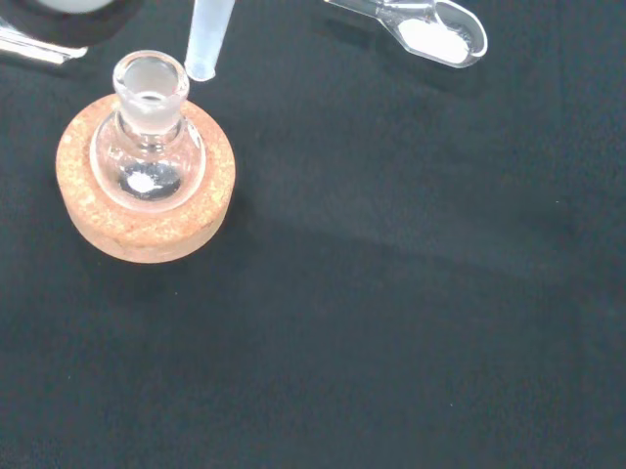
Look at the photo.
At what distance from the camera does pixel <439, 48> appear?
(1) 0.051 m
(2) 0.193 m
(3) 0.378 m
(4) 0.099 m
(3)

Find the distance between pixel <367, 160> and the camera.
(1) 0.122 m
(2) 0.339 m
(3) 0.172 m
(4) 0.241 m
(2)

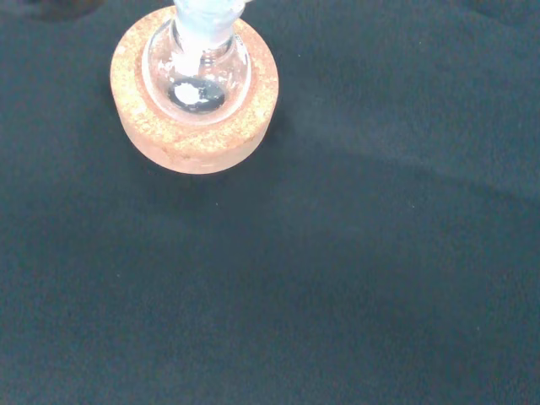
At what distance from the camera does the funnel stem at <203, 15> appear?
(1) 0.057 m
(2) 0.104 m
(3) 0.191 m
(3)

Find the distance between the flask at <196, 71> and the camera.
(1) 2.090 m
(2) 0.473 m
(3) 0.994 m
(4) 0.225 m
(4)

